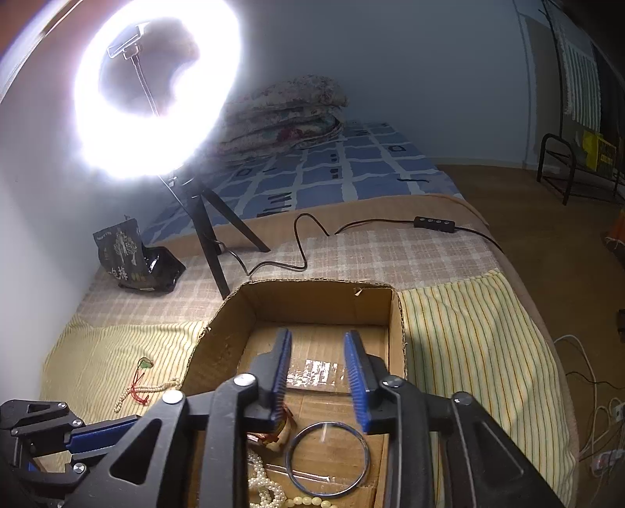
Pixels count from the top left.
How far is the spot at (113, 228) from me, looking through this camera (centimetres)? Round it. approx. 33 cm
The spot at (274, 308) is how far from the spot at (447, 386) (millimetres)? approx. 195 mm
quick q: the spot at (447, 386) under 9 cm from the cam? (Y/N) N
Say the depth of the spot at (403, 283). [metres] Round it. approx. 0.28 m
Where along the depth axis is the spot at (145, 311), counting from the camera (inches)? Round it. approx. 14 in
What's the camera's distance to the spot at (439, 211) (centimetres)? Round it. approx. 38 cm
